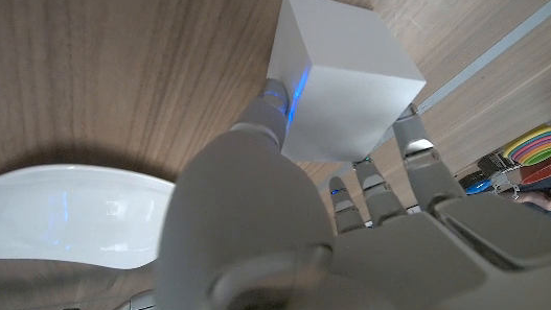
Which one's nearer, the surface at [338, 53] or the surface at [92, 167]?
The surface at [338, 53].
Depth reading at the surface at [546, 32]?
~20.3 cm.
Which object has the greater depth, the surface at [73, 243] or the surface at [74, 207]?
The surface at [73, 243].
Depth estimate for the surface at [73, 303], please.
~52.8 cm.
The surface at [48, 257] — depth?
~28.9 cm.
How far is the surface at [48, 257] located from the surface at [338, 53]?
~38.1 cm.
